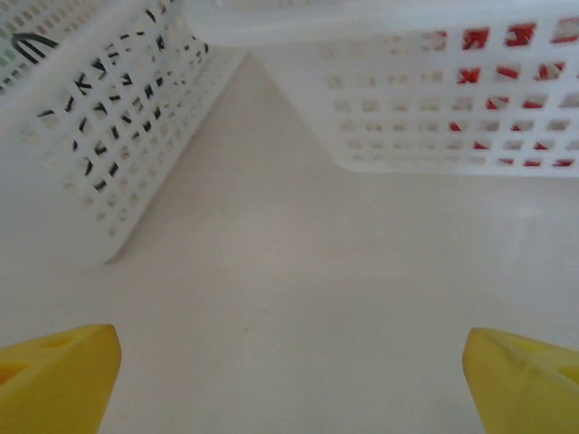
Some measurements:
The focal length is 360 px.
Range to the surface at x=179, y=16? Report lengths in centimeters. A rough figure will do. 19 cm
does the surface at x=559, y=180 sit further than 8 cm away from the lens yep
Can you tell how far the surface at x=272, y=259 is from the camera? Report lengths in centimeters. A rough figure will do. 18 cm
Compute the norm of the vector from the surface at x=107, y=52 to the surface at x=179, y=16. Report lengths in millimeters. 59 mm
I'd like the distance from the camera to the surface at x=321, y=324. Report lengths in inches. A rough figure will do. 6 in
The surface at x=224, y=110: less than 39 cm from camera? yep
